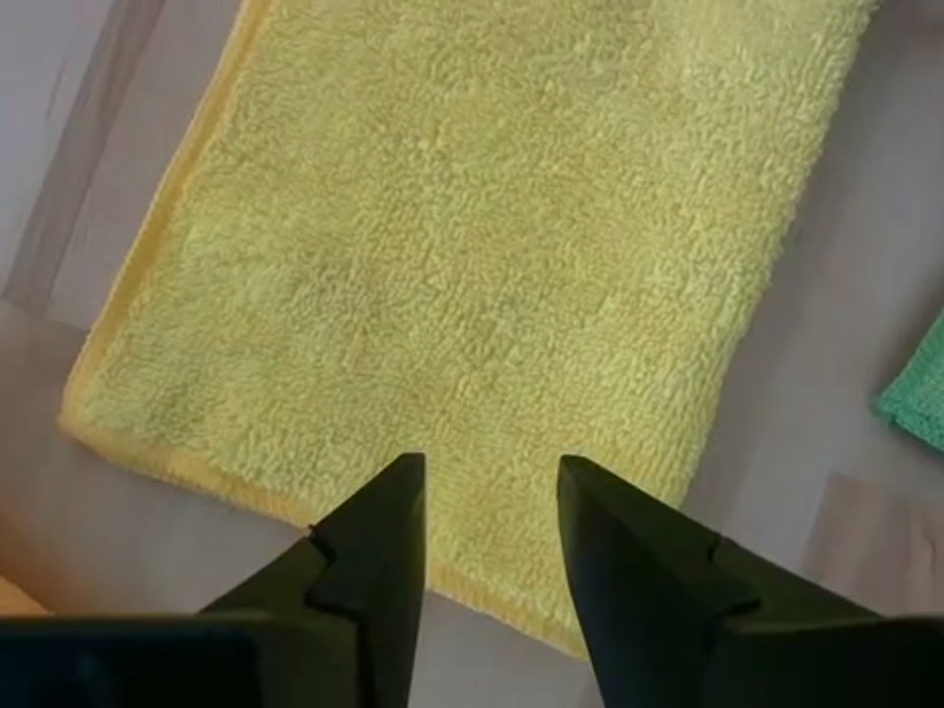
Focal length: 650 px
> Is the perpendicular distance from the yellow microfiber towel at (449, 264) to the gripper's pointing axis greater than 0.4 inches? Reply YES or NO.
YES
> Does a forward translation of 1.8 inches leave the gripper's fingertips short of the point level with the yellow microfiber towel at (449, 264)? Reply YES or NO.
YES
